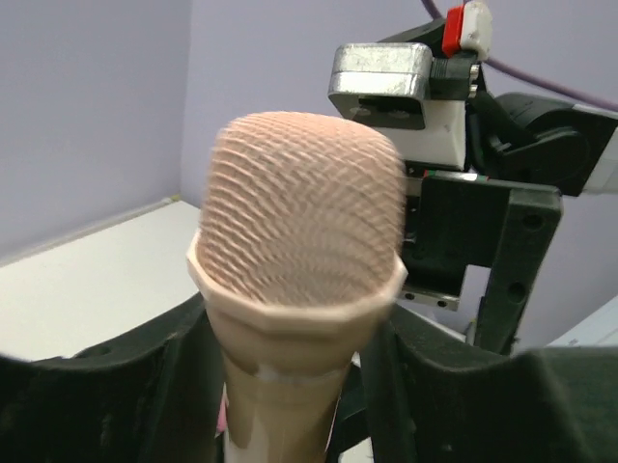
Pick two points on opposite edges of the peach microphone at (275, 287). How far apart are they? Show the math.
True size ≈ 4.6 cm
Edges: (198, 287), (400, 287)
Size in pixels = 400 − 198 = 202 px
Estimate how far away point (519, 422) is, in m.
0.04
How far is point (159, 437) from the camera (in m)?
0.07
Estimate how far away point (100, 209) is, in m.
0.76
